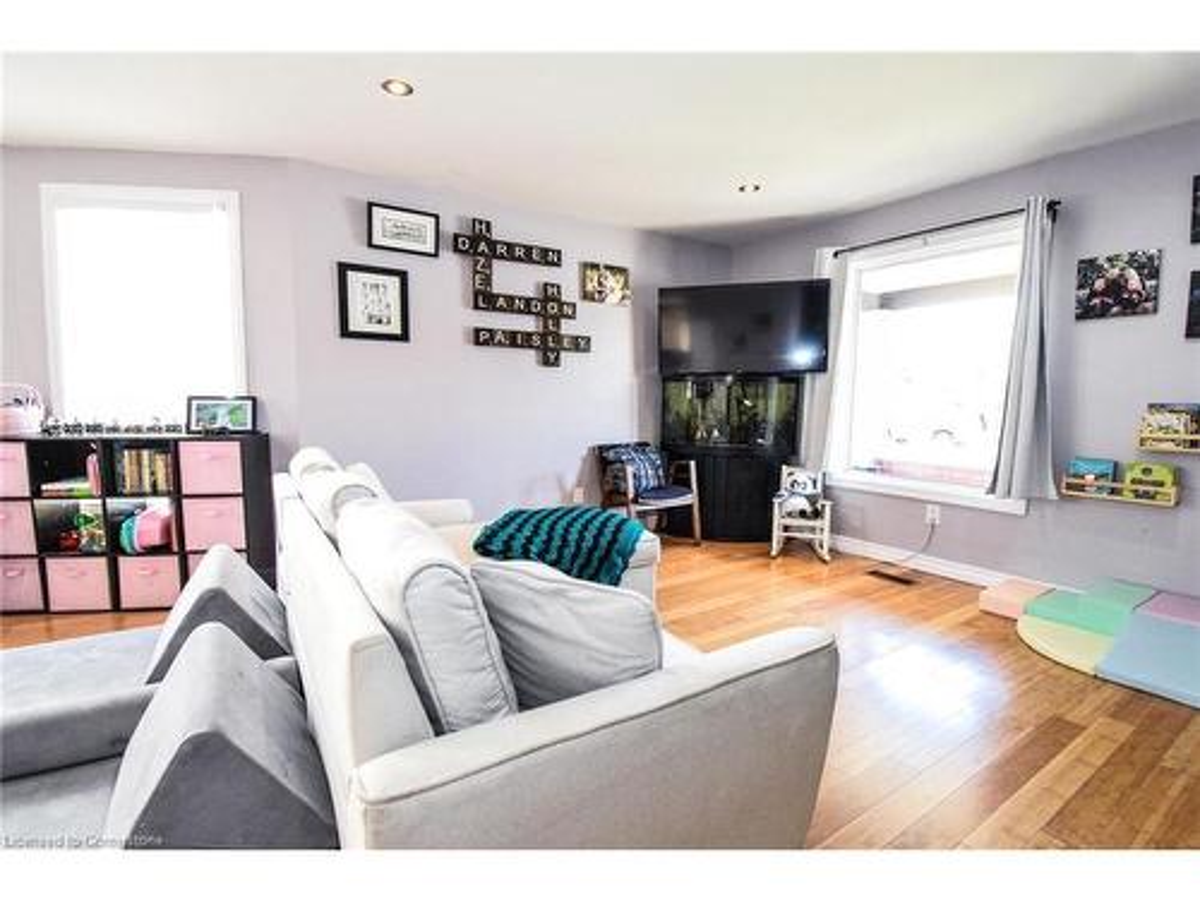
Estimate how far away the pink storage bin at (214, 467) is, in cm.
281.6
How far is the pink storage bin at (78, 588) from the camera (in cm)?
279.1
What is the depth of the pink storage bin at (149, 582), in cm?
283.6
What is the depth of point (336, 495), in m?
1.53
